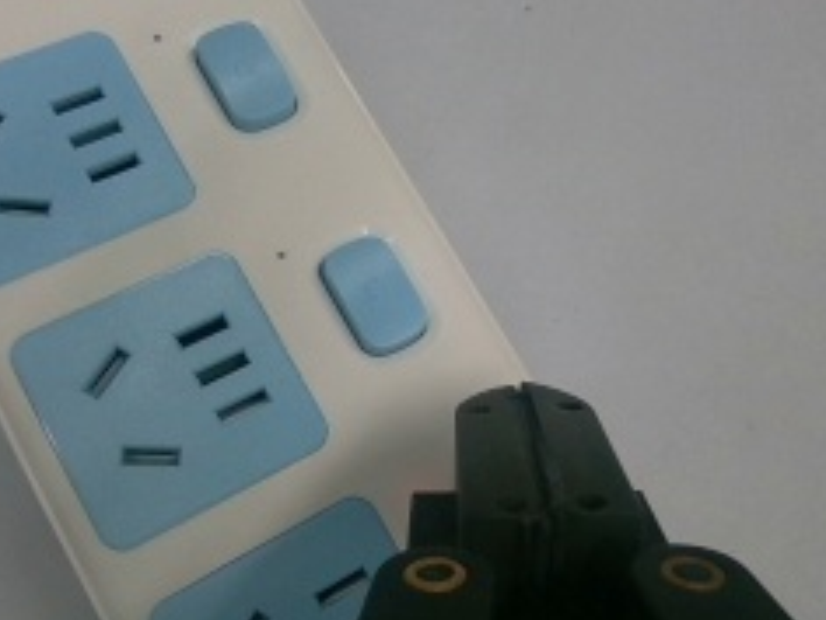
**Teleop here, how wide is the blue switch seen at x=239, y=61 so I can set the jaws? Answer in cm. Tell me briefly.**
I'd put it at 1.2 centimeters.

